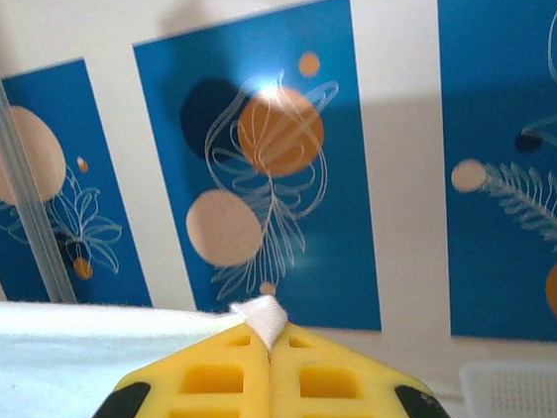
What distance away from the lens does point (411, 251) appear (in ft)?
2.294

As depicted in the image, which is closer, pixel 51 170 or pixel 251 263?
pixel 251 263

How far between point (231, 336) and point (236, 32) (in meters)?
0.672

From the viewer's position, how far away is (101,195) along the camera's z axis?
878 millimetres

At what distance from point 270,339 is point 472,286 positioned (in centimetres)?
70.4

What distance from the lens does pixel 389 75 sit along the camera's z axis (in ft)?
2.017

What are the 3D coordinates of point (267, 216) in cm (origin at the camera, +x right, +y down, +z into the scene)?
(-2.3, 1.4, 76.5)

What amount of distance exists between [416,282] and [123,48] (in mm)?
710

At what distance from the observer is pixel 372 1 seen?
1.923 feet

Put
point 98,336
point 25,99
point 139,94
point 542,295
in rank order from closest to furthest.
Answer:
point 98,336 < point 542,295 < point 139,94 < point 25,99

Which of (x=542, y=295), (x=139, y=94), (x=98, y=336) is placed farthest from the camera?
(x=139, y=94)

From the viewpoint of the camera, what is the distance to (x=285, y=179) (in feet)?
2.386

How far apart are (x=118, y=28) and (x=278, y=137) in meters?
0.377

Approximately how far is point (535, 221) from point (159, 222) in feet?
2.322

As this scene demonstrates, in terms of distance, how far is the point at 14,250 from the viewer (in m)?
0.908

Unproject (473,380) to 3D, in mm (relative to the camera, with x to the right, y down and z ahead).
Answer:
(330, 292, 672)

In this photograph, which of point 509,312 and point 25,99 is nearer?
point 509,312

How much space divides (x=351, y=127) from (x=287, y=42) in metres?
0.177

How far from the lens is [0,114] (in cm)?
86.1

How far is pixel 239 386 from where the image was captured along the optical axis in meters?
0.073

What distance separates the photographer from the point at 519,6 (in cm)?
53.6

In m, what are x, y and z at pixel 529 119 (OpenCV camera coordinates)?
(0.370, -0.133, 0.578)

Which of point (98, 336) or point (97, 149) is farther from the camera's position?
point (97, 149)
